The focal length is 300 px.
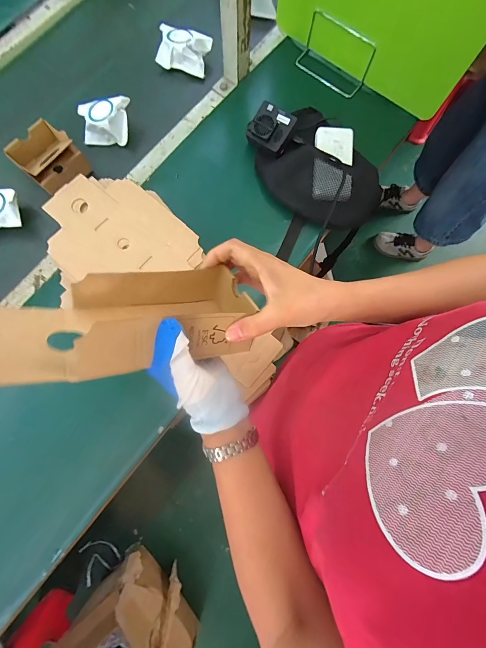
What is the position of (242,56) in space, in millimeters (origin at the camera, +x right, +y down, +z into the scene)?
(-1, -540, 602)

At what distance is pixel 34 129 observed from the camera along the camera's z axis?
590 mm

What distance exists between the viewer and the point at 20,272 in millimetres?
606

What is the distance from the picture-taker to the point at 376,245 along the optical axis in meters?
1.36

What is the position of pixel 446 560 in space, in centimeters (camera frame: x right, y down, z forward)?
(9.8, 11.4, 14.4)

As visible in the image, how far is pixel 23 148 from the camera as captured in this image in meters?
0.59

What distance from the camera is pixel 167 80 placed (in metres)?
0.68

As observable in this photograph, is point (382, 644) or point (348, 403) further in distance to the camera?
point (348, 403)

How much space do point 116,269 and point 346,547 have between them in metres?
0.47

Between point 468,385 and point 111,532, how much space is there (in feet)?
4.55

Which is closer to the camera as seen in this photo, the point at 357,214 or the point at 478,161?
the point at 357,214

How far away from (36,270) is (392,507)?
2.145 feet

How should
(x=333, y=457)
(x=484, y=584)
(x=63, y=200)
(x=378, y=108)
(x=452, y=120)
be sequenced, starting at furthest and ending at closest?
(x=452, y=120)
(x=378, y=108)
(x=63, y=200)
(x=333, y=457)
(x=484, y=584)

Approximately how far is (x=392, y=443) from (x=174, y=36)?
867 millimetres

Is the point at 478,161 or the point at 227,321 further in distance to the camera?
the point at 478,161

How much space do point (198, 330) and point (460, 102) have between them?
1233mm

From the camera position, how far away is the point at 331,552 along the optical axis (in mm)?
187

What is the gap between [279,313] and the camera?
0.28 metres

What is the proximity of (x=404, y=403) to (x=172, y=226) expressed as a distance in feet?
1.45

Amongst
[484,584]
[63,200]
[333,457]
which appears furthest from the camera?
[63,200]

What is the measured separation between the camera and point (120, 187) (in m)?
0.53

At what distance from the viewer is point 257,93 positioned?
666mm

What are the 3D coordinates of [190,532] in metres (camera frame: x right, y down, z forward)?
(-0.218, 0.873, 1.249)
